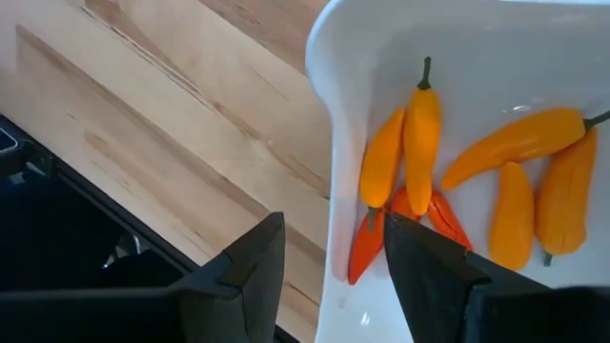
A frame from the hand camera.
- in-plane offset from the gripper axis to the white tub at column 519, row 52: right 2.9 inches, then up 2.3 inches
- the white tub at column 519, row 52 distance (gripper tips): 4.0 inches
